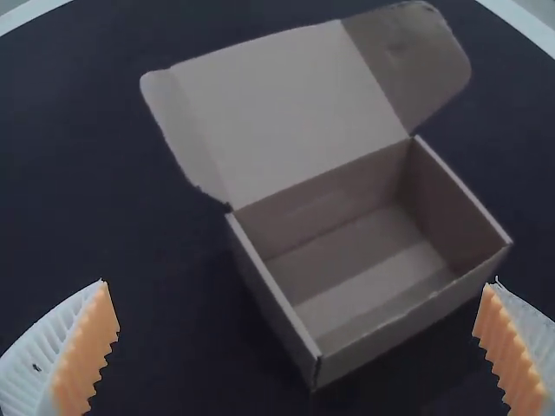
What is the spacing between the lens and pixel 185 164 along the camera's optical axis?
267 millimetres

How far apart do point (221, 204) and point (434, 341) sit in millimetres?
236

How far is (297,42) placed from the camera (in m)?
0.39

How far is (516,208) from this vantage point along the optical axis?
0.46 metres

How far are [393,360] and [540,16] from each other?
2.452 ft

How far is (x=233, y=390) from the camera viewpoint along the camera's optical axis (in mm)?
353

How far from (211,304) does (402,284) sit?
6.56 inches

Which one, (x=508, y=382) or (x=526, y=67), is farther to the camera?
(x=526, y=67)

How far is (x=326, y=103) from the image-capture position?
0.38 meters

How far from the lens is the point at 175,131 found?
11.18 inches

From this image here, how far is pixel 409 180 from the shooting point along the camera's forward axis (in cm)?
42.3

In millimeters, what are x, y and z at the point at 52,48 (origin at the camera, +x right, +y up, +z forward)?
(-406, 278, 640)

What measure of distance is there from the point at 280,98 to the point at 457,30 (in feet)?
1.46

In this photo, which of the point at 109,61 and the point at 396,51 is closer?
the point at 396,51

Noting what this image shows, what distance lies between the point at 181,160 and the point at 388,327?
6.62 inches

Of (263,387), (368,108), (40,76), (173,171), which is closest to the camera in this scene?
(263,387)

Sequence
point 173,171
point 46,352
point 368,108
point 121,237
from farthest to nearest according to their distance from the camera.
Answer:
1. point 173,171
2. point 121,237
3. point 368,108
4. point 46,352

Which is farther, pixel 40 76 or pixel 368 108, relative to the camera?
pixel 40 76

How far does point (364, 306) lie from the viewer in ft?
1.30

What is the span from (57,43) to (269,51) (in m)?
0.48

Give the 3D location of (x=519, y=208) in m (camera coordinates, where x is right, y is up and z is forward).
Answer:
(0.236, 0.009, 0.463)

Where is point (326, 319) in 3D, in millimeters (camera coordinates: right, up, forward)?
(23, -85, 388)

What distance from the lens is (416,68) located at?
36.8 cm
